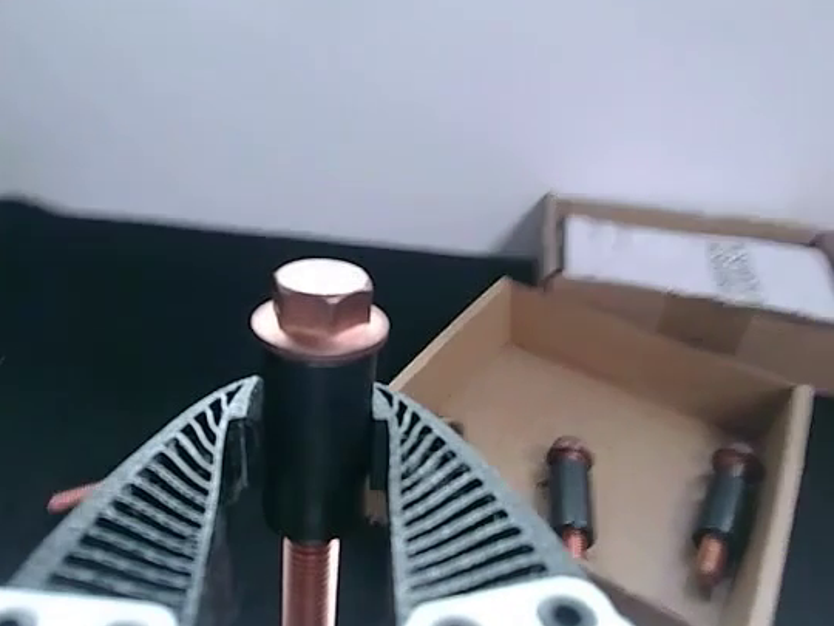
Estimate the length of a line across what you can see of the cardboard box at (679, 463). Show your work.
True size ≈ 18.1 cm
Opposite edges: (498, 285), (782, 565)
Size in pixels = √((782 − 498)² + (565 − 285)²) = 399 px
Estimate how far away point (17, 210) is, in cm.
54.1
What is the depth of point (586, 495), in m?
0.294
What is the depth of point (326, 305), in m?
0.111
